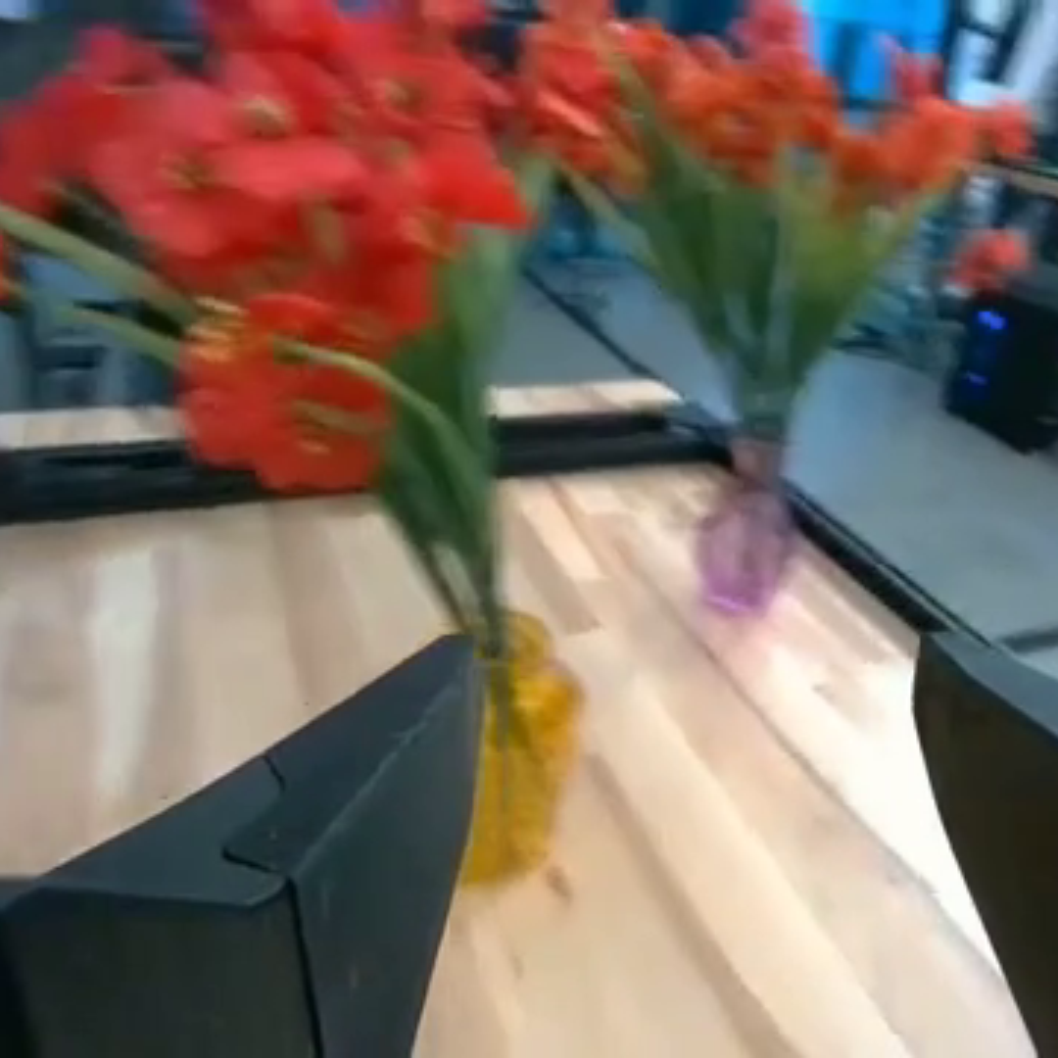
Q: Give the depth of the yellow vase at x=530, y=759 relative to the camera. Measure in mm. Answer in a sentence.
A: Along the camera's viewing axis, the yellow vase at x=530, y=759 is 369 millimeters out.
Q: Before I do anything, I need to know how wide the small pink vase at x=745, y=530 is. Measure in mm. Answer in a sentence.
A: The estimated width of the small pink vase at x=745, y=530 is 54 millimeters.
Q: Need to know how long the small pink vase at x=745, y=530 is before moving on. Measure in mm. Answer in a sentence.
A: Measured along its longest side, the small pink vase at x=745, y=530 is about 107 millimeters.
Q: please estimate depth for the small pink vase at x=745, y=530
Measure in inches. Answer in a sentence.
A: The distance between the lens and the small pink vase at x=745, y=530 is 22.0 inches.
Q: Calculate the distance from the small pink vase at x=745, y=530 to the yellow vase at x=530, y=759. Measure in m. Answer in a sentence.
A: Between the small pink vase at x=745, y=530 and the yellow vase at x=530, y=759, the distance is 0.234 meters.
